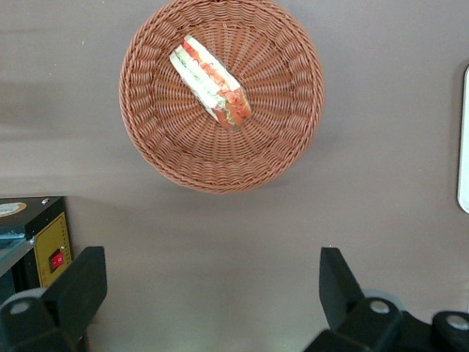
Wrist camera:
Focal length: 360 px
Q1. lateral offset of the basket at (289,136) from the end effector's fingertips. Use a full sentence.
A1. For the fingers to line up with the basket, the hand should shift 3.4 inches to the right.

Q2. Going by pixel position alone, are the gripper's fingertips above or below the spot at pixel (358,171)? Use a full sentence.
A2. The gripper's fingertips appear below the spot at pixel (358,171) in the image.

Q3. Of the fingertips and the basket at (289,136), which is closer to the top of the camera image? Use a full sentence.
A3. The basket at (289,136) is nearer the top of the camera image than the fingertips.

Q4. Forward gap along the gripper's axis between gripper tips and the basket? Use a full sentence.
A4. The forward offset of the basket from the gripper's fingertips along the approach axis is 15.6 inches.

